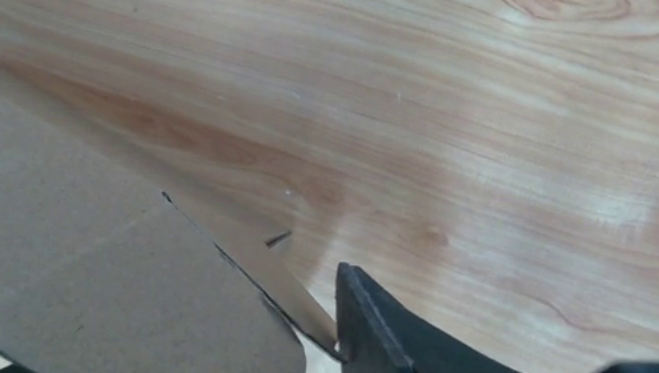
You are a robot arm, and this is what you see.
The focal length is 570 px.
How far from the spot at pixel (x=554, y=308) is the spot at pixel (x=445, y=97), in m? About 0.091 m.
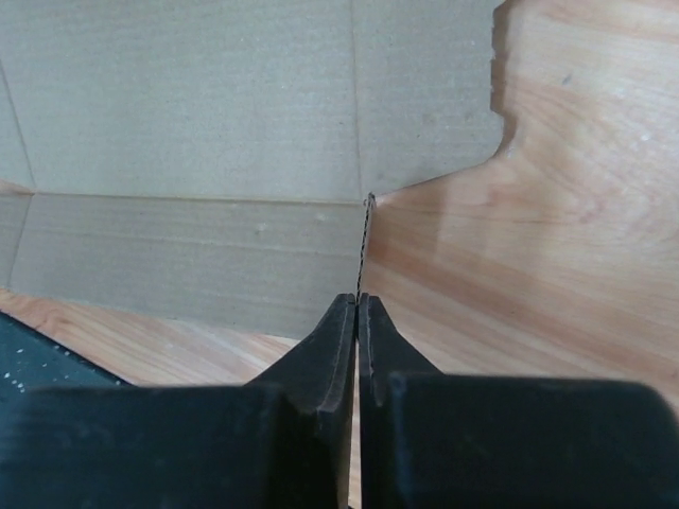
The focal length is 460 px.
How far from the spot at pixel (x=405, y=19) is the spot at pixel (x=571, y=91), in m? About 0.052 m.
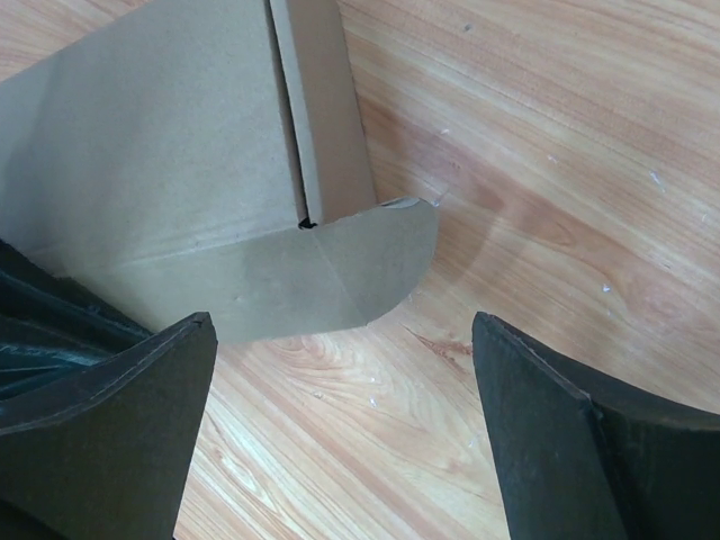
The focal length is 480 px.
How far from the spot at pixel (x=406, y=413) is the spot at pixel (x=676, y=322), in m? About 0.108 m.
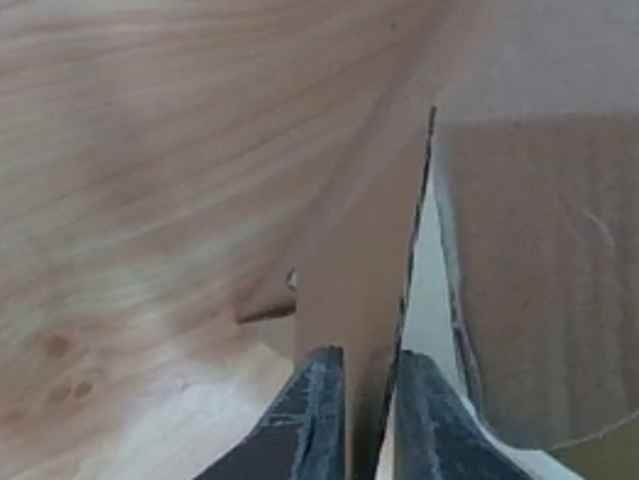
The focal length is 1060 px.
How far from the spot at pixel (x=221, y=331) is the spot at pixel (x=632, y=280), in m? About 0.141 m.
